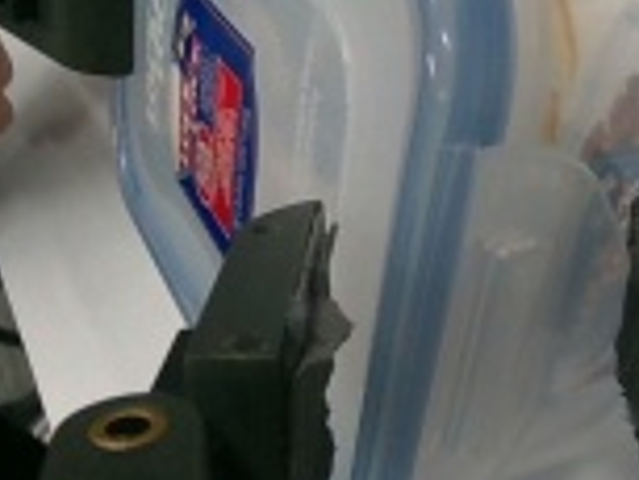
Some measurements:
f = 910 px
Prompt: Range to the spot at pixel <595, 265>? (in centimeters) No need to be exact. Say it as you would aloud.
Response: ten centimetres

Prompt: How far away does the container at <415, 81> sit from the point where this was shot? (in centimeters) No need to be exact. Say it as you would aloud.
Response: eight centimetres

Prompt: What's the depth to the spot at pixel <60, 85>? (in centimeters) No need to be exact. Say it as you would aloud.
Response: thirty-two centimetres

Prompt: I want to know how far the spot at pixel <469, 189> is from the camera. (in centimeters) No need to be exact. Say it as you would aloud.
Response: eight centimetres

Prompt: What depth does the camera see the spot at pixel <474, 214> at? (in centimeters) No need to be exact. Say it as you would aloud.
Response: nine centimetres

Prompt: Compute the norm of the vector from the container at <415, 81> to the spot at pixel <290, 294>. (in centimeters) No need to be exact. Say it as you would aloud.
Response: two centimetres

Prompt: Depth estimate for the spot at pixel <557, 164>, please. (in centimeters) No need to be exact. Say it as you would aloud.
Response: nine centimetres

